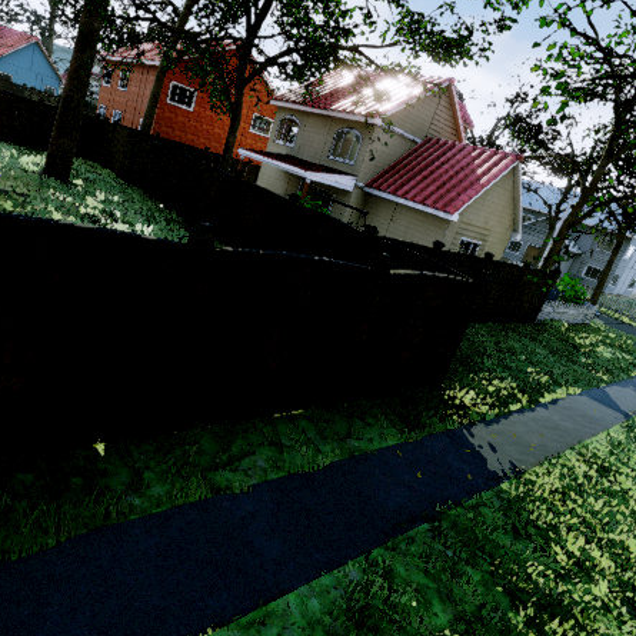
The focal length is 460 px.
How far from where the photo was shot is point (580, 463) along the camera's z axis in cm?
893

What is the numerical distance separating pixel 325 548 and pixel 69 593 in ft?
7.88

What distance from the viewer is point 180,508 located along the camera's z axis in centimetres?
465

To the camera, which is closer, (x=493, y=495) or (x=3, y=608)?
(x=3, y=608)

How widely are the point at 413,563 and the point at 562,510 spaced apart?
10.9 ft

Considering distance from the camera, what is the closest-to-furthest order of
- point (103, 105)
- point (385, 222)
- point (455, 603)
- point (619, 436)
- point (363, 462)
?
point (455, 603)
point (363, 462)
point (619, 436)
point (385, 222)
point (103, 105)

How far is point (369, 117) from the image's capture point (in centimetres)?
2120

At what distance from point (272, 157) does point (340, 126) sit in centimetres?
397

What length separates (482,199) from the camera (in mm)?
20991

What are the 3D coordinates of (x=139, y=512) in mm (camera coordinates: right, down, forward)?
(-1735, 1855, 4400)

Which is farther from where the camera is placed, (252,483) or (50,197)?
(50,197)

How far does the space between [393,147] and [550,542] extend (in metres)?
20.3

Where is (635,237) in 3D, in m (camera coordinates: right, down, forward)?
(30.21, -7.89, 45.76)

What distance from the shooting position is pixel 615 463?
9.55 metres

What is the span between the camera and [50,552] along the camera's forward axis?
147 inches

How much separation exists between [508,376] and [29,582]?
11116 mm

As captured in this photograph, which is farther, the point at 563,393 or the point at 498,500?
the point at 563,393

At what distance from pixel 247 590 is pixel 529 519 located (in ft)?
14.4

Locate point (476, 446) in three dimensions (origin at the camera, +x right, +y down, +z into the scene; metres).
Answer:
(2.67, 2.16, 8.15)

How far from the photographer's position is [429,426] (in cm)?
825

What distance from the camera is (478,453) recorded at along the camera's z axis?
7925 mm

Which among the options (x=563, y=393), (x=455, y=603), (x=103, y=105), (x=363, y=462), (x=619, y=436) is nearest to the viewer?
(x=455, y=603)

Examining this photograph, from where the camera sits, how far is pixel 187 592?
12.7 feet
